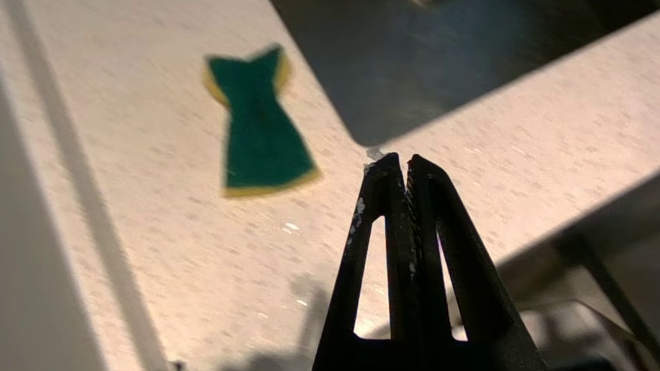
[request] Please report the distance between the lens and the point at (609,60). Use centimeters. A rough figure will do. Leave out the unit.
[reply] 36
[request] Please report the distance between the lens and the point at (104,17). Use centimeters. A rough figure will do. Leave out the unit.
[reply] 35
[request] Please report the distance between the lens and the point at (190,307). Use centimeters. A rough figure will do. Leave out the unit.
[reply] 29
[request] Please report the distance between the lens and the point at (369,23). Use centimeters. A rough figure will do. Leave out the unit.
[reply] 64
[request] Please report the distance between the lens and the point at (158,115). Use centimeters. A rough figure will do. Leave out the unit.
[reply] 33
